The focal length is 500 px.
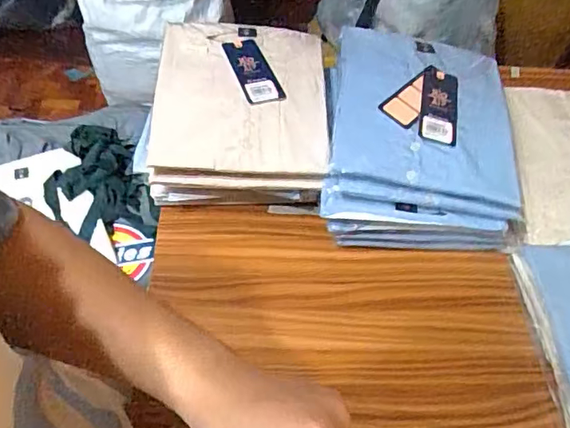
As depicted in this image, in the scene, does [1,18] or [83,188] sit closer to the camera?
[83,188]

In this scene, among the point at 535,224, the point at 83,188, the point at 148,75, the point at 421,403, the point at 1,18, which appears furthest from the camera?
the point at 1,18

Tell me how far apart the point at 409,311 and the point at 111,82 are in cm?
129.3

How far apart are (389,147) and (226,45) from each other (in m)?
0.261

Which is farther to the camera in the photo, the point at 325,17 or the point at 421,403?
the point at 325,17

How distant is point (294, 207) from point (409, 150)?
0.172 meters

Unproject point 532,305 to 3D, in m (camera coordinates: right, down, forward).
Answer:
(0.277, 0.102, 0.557)

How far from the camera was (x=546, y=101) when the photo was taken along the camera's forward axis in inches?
26.78

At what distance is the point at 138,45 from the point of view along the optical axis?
1393 mm

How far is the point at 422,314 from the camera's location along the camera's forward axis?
1.920ft

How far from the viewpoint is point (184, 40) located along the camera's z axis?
0.650 metres

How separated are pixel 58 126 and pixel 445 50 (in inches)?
29.12

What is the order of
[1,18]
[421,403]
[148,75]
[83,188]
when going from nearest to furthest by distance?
[421,403], [83,188], [148,75], [1,18]

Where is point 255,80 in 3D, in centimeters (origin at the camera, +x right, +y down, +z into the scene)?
(-3.6, -16.3, 60.7)

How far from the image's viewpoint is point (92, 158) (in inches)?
36.41

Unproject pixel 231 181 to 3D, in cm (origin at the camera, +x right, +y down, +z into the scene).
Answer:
(-6.2, -3.8, 58.1)

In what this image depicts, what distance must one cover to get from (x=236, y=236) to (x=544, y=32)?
1435 millimetres

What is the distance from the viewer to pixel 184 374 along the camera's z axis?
0.321m

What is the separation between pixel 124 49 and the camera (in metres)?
1.409

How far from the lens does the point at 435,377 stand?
54.8cm

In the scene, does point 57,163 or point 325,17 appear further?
point 325,17

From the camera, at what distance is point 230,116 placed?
581mm

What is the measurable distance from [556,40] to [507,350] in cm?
138.1
